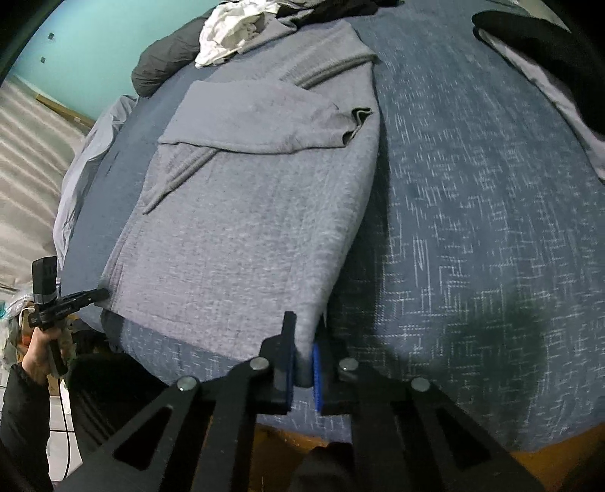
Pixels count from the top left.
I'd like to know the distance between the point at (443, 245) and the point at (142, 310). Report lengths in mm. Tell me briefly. Close to 355 mm.
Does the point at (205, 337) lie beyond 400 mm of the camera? no
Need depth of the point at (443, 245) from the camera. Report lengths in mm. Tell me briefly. Close to 141 mm.
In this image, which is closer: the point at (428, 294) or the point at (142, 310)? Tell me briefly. The point at (428, 294) is nearer the lens.
